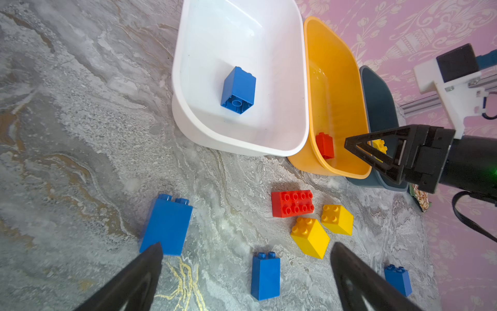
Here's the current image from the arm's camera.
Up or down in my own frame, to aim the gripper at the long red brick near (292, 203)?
down
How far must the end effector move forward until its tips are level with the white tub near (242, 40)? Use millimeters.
256 mm
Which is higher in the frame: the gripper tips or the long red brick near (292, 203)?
the long red brick near (292, 203)
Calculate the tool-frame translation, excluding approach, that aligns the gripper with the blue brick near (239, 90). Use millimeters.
left 6 mm, then up 56 mm
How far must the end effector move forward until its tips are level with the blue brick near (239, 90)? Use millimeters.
158 mm
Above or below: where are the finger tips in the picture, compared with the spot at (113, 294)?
above
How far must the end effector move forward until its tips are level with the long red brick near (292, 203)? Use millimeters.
127 mm
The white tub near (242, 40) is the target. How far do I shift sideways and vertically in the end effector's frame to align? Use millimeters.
left 2 mm, then up 112 mm
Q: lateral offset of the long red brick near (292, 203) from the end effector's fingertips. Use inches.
right 2.7 in
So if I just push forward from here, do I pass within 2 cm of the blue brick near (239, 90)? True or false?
false
